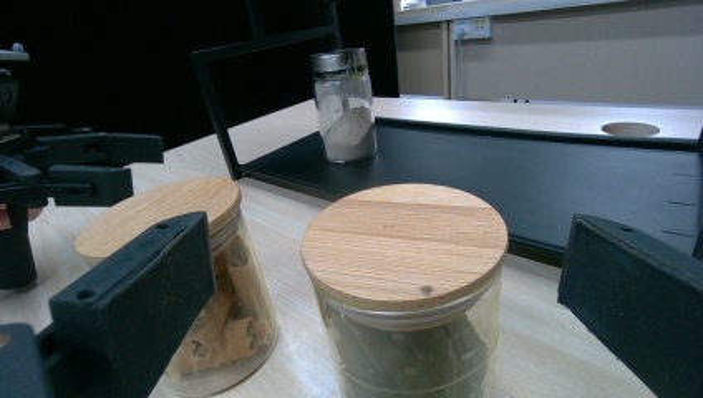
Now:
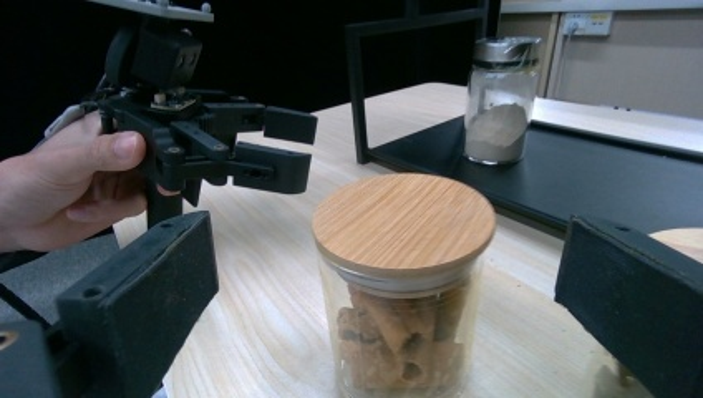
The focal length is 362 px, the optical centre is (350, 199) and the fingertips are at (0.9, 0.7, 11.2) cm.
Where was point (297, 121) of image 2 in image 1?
[141, 143]
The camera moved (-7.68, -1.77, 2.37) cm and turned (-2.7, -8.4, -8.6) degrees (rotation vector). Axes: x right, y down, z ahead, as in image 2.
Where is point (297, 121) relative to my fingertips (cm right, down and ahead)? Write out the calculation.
Same point in image 1: (141, 143)
Lens distortion: small
Corrected for the turn = (141, 143) rotated by (2.7, 8.4, 8.6) degrees = (216, 105)
Parallax in x = 216 − 297 = -81 px
Pixels from centre = 216 − 350 = -134 px
Depth = (focal length × move right − pixels from centre × move ahead) ÷ parallax = (362 × (-7.68) − (-134) × 2.37) ÷ (-81) = (-2780.16 − (-317.58)) ÷ (-81) = -2462.58 ÷ (-81) = 30.4 cm
Right of the camera = (x − centre x) × depth ÷ focal length = (297 − 350) × 30.4 ÷ 362 = -4.5 cm
Down from the camera = (y − centre y) × depth ÷ focal length = (121 − 199) × 30.4 ÷ 362 = -6.6 cm
From the fingertips = (right, down, depth) − fingertips = (-4.5, -6.6, 30.4) − (0.9, 0.7, 11.2) = (-5.4, -7.3, 19.2) cm
If I closed now, would that point be between the fingertips? no
